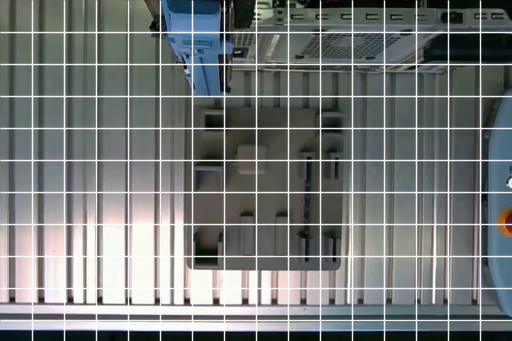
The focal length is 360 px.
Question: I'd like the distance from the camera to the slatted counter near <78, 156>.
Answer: 48.6 cm

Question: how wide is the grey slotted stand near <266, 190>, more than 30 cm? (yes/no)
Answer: No

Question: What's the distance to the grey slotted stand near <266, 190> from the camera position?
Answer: 48.1 cm

